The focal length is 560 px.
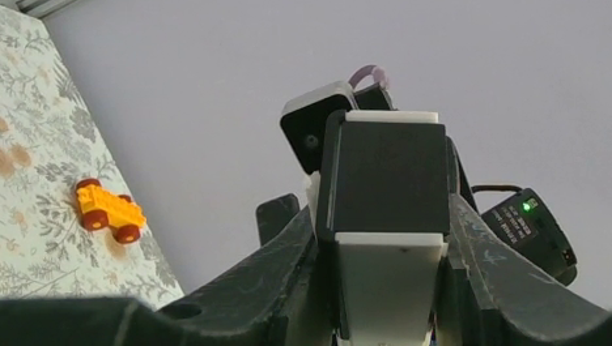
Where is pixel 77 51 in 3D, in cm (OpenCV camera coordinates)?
(-34.5, -18.9, 91.8)

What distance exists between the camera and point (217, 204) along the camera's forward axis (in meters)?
0.892

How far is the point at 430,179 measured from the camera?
0.101m

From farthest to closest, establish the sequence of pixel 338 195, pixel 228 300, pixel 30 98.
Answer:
pixel 30 98 → pixel 338 195 → pixel 228 300

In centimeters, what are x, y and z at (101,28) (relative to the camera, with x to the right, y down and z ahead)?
(-31.0, -22.5, 91.2)

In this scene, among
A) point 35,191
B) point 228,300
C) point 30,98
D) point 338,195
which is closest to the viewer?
point 228,300

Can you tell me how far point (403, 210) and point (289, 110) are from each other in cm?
21.9

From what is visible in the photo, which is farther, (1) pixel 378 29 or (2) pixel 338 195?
(1) pixel 378 29

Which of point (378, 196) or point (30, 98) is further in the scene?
point (30, 98)

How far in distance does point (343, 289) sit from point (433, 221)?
0.080 feet

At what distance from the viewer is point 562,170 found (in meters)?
0.800

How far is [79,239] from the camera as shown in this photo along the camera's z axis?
704 mm

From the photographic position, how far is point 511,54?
0.810 m

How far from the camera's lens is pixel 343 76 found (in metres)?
0.854

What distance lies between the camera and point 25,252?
0.611m

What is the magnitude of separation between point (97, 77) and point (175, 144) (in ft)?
0.523

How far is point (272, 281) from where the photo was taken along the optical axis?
0.290 feet

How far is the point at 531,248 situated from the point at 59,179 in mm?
595

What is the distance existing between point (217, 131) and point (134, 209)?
17.5 centimetres

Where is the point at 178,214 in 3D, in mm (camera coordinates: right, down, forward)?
(-188, 61, 901)

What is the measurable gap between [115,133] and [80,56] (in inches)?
5.18

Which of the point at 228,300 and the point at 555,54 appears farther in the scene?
the point at 555,54

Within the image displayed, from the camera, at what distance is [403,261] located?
100 millimetres
